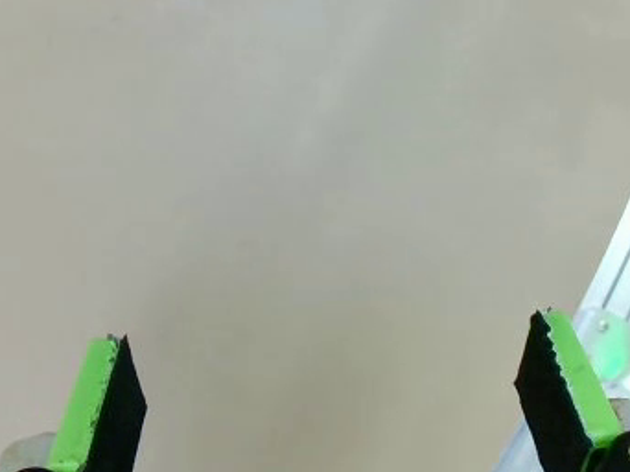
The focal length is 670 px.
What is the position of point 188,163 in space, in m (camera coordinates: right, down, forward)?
(-0.071, -0.041, 0.372)

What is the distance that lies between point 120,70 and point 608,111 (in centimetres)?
31.6

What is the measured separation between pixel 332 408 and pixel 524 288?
14.2 centimetres

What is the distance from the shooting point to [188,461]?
37.7 centimetres

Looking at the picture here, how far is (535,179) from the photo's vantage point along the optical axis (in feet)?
1.342

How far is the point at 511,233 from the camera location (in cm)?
40.9

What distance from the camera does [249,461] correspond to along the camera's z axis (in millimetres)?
384

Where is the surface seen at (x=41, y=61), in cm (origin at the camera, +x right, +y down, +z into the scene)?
(-15.8, -9.9, 35.6)

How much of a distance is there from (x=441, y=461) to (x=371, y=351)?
9.1cm

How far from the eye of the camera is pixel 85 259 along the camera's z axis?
1.198 feet

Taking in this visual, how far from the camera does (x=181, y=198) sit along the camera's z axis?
0.372 meters

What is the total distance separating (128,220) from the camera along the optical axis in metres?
0.368

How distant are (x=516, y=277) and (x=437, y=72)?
5.41 inches

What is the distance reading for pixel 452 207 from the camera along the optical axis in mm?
400

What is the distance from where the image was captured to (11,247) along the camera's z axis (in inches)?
14.11

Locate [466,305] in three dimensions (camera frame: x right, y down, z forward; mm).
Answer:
(94, 43, 407)

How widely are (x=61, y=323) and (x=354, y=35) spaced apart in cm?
23.9

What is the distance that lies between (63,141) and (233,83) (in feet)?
0.339
